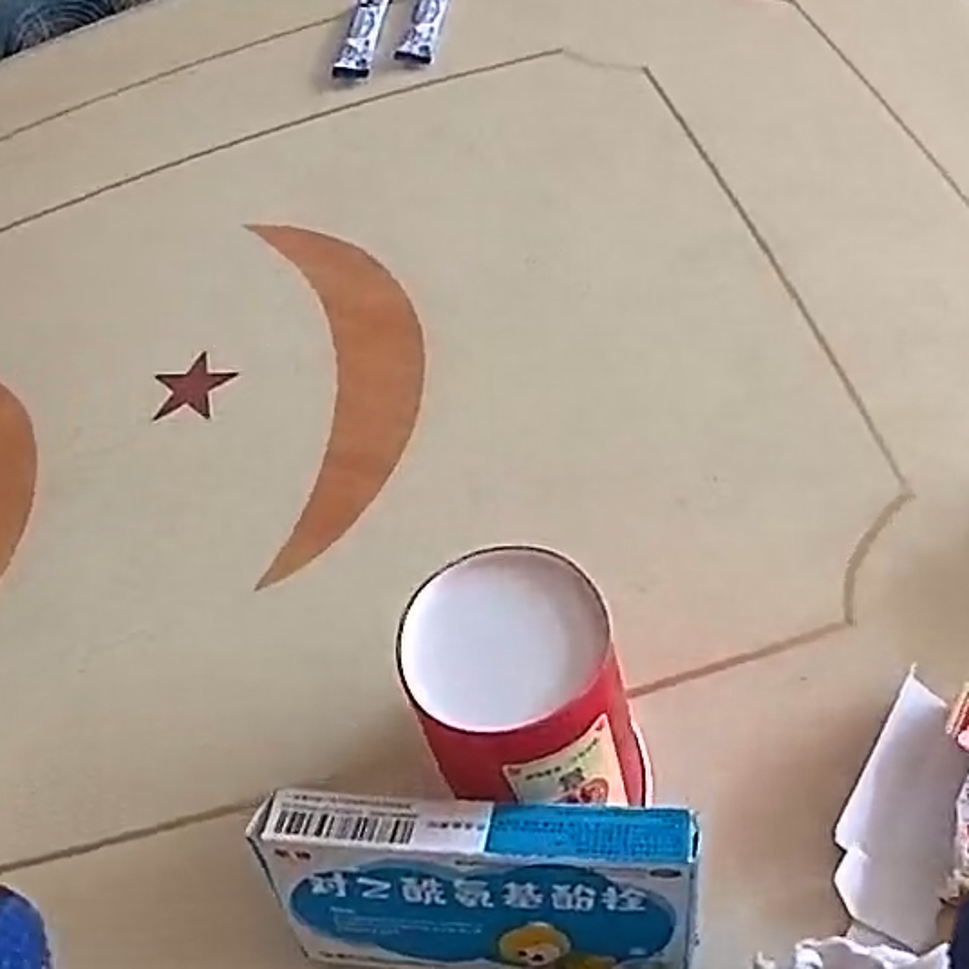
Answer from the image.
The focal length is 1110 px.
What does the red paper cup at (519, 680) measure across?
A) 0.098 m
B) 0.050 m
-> B
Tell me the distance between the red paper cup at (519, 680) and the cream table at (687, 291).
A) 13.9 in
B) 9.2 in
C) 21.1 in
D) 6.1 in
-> B
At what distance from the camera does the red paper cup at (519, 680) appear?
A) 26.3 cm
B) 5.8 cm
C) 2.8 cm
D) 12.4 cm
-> A
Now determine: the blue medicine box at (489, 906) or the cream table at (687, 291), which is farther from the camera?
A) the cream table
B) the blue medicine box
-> A
